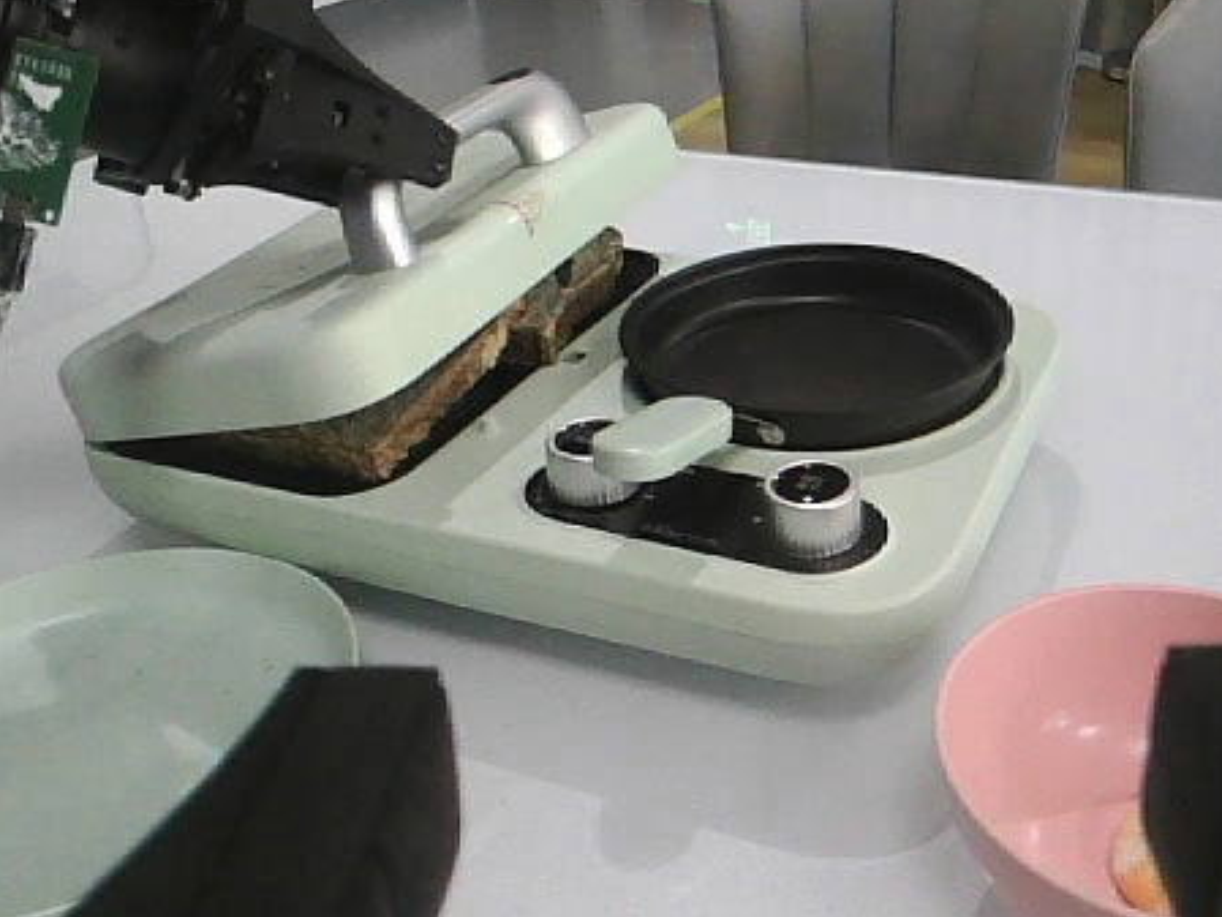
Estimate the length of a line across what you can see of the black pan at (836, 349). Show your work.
Physical span ≈ 15.5 cm
Edge pixels: (621, 346), (1005, 346)
Span in the image = 1005 − 621 = 384 px
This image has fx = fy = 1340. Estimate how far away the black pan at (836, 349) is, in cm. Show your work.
Depth = focal length × physical span / span in the image = 1340 × 15.5 / 384 = 54.1 cm
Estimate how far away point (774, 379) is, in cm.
55.4
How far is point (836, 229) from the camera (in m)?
0.863
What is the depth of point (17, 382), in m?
0.711
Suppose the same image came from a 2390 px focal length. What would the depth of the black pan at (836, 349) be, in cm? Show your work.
Depth = focal length × physical span / span in the image = 2390 × 15.5 / 384 = 96.5 cm
